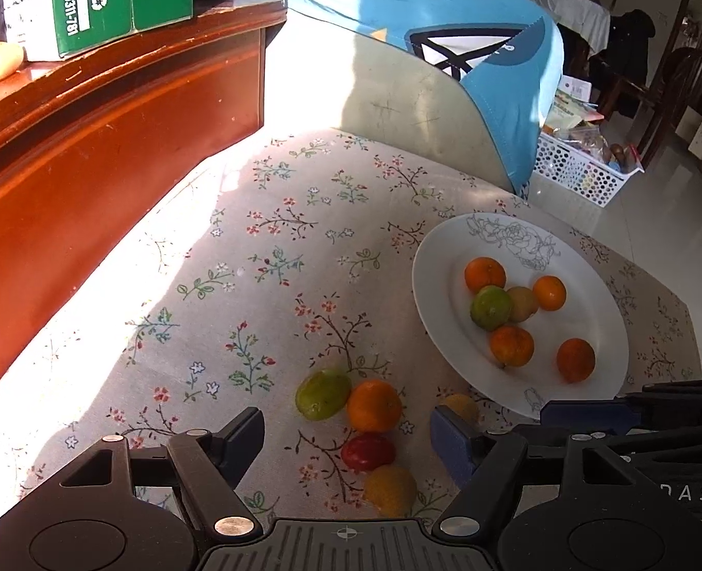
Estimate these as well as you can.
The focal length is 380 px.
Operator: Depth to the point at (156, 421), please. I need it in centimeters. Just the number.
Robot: 20.1
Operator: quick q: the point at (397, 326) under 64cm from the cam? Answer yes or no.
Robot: Yes
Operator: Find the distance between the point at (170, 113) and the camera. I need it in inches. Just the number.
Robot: 11.4
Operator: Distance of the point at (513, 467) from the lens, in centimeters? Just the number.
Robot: 7.6
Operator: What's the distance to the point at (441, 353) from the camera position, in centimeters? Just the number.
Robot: 25.8
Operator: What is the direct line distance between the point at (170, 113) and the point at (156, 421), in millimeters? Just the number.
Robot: 256
